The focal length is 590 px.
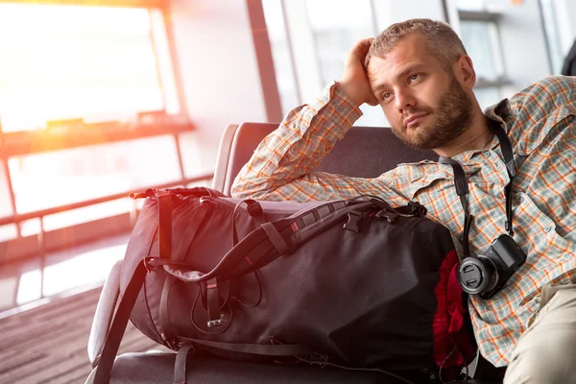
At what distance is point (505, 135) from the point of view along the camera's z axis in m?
1.29

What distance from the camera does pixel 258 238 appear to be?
1.09m

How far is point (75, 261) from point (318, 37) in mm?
3070

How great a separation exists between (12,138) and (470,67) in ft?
15.7

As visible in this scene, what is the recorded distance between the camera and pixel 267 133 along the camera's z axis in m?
1.73

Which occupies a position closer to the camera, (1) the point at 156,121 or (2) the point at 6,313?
(2) the point at 6,313

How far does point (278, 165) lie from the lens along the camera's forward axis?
4.65 feet

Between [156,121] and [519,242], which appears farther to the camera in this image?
[156,121]

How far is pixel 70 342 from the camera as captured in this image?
2.78m

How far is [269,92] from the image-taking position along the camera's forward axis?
5543 mm

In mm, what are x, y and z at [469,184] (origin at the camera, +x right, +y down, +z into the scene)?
(384, -15, 1236)

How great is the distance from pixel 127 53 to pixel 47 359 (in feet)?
14.1

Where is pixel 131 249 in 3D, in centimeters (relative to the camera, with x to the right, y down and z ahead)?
(-33, 12, 125)

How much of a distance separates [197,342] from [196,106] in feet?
17.6

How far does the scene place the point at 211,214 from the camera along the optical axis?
3.96ft

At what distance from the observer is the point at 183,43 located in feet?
20.4

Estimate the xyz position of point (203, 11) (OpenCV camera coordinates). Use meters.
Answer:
(-0.85, -1.81, 5.88)

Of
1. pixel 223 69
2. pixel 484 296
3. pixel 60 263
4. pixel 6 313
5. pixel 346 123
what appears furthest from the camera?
pixel 223 69

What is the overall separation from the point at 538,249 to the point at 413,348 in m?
0.31

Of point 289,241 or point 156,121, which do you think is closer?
point 289,241

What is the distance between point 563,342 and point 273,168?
0.77 meters

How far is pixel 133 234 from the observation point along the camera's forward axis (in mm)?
1266

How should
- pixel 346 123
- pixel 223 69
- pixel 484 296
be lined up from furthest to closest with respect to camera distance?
pixel 223 69
pixel 346 123
pixel 484 296
